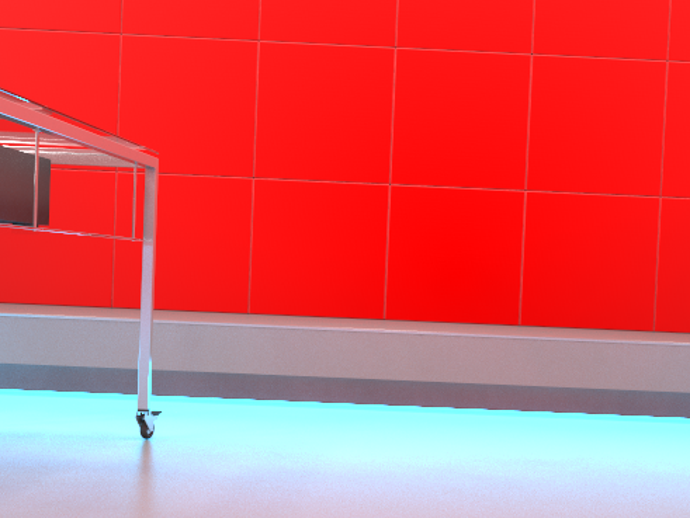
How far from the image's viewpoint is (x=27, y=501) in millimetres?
2234

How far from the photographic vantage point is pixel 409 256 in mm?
4599

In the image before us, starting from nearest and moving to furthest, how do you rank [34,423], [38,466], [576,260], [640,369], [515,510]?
[515,510], [38,466], [34,423], [640,369], [576,260]

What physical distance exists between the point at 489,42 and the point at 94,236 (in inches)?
92.6

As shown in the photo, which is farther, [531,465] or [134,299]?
[134,299]

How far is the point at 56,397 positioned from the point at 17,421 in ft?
1.94

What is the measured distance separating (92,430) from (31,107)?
1.19 metres

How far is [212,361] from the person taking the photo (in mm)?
3848

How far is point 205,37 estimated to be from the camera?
4675 millimetres

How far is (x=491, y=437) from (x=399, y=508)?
108 cm

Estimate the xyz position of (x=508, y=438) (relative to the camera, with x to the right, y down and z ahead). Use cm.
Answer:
(43, 48, 327)

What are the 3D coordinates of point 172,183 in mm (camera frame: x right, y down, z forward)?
(-625, -274, 4677)

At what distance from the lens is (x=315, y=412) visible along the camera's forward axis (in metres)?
3.74

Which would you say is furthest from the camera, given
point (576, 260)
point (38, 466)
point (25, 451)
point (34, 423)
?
point (576, 260)

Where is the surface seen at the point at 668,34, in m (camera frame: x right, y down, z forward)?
(1.19, -0.83, 4.52)

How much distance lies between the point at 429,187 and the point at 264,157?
611mm

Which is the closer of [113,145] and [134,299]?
[113,145]

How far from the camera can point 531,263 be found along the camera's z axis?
456cm

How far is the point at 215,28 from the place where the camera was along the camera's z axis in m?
4.67

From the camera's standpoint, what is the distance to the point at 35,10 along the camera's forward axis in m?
4.73

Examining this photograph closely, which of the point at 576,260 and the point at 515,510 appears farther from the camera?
the point at 576,260

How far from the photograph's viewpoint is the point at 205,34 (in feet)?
15.3

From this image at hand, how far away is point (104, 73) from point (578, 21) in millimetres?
1739
